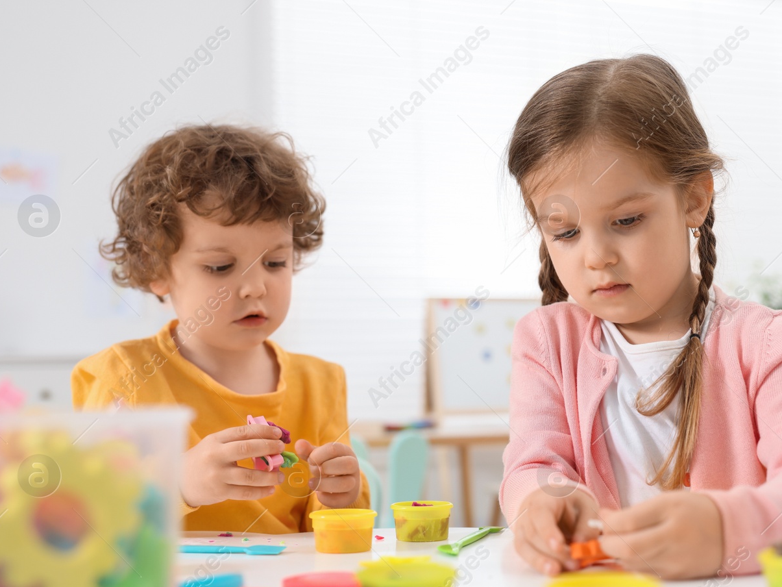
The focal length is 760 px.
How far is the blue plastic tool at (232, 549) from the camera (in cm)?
76.5
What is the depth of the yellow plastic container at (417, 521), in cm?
81.5
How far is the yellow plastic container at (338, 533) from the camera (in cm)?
75.3
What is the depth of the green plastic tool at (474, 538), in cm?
78.3
